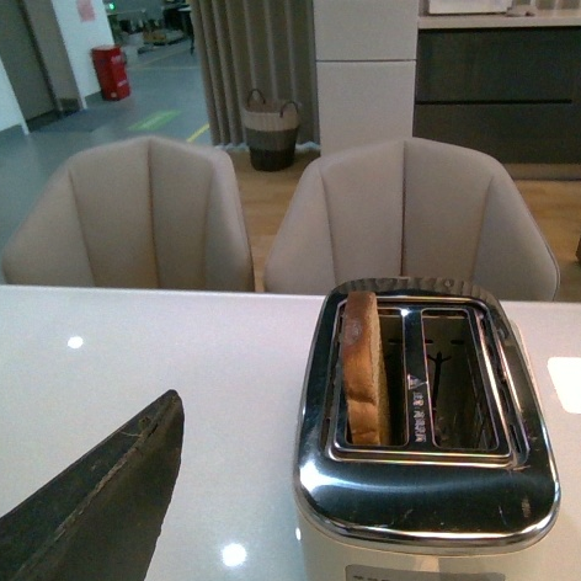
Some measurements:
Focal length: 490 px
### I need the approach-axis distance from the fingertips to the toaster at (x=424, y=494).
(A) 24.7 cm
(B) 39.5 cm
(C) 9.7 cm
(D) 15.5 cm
C

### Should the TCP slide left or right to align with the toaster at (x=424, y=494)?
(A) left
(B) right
B

